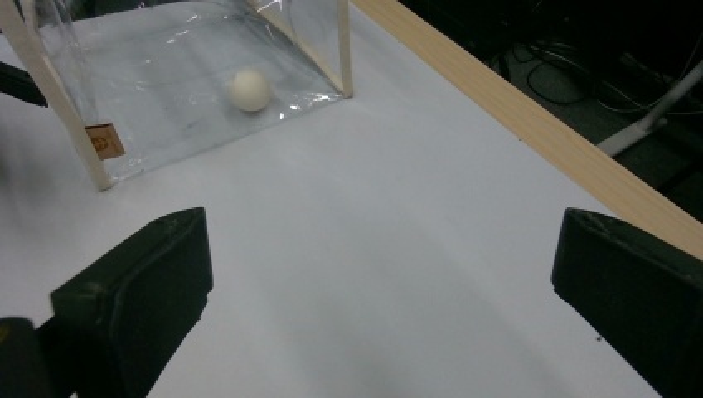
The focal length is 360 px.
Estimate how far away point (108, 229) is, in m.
0.27
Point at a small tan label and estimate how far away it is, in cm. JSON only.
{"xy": [103, 141], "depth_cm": 26.4}
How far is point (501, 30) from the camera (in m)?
1.50
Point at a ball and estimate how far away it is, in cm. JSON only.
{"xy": [251, 90], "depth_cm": 33.8}
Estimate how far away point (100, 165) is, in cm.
27.2
